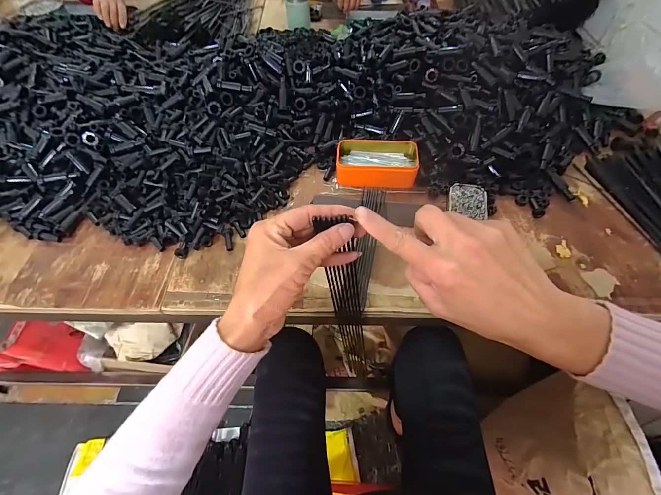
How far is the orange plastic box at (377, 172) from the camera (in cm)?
60.5
